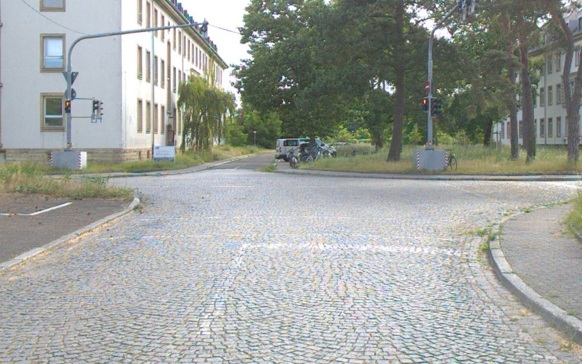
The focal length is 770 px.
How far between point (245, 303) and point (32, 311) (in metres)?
1.98

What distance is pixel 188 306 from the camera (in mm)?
7265

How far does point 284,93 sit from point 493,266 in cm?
4573

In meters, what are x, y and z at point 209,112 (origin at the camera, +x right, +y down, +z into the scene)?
(-7.05, -5.78, 67.05)

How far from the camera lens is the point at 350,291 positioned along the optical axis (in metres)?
8.06

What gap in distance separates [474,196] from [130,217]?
412 inches

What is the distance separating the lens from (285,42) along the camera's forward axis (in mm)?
55669

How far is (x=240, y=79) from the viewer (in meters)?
58.1

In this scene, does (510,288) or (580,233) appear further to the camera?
(580,233)

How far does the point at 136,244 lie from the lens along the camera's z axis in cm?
1211

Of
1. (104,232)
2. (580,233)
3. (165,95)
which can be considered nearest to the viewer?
(580,233)

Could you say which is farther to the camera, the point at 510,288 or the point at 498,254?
the point at 498,254

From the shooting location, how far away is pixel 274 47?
178ft

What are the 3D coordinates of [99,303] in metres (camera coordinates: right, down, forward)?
(-1.83, 1.10, 7.55)

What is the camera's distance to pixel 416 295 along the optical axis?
26.1 ft

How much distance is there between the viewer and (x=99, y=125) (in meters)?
47.8

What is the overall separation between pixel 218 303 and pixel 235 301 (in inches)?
7.1

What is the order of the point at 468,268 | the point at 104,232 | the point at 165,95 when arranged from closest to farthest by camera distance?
the point at 468,268
the point at 104,232
the point at 165,95

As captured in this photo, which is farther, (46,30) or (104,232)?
(46,30)

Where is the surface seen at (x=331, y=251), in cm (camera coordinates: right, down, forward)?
(58, 93, 1095)

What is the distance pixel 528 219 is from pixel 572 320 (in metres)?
9.09

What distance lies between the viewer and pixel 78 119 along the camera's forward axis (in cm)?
4778

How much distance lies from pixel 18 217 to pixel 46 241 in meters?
3.52
